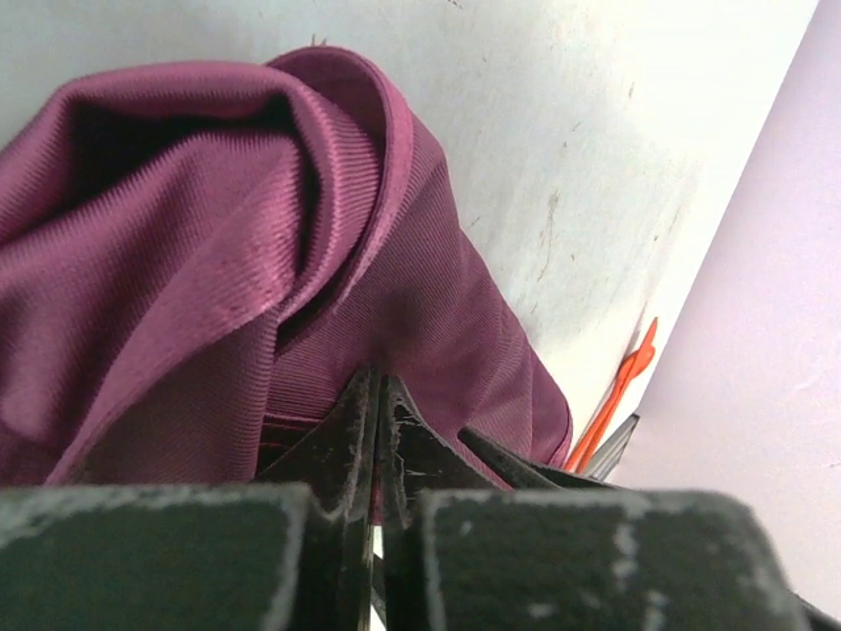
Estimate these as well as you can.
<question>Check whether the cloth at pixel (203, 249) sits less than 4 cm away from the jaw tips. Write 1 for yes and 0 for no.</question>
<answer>0</answer>
